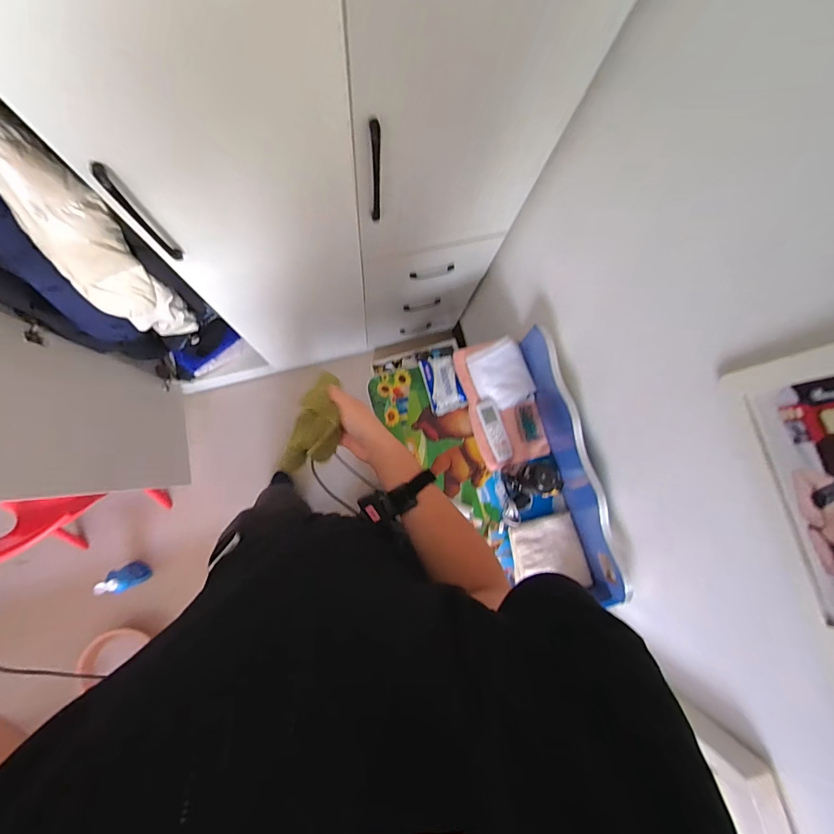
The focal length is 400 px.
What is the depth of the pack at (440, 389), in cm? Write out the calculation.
Edges: (432, 356), (451, 412)
True size parallel to the image plane ≈ 15.5 cm
Size in the image = √((451 − 432)² + (412 − 356)²) = 59 px
Distance from the camera = focal length × true size ÷ size in the image = 400 × 15.5 ÷ 59 = 105.1 cm
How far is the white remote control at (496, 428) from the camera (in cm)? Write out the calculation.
Edges: (483, 400), (506, 464)
True size parallel to the image plane ≈ 17.6 cm
Size in the image = √((506 − 483)² + (464 − 400)²) = 68 px
Distance from the camera = focal length × true size ÷ size in the image = 400 × 17.6 ÷ 68 = 103.5 cm
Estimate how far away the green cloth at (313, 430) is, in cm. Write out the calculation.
Edges: (329, 373), (292, 476)
True size parallel to the image plane ≈ 17.3 cm
Size in the image = √((329 − 292)² + (476 − 373)²) = 109 px
Distance from the camera = focal length × true size ÷ size in the image = 400 × 17.3 ÷ 109 = 63.5 cm
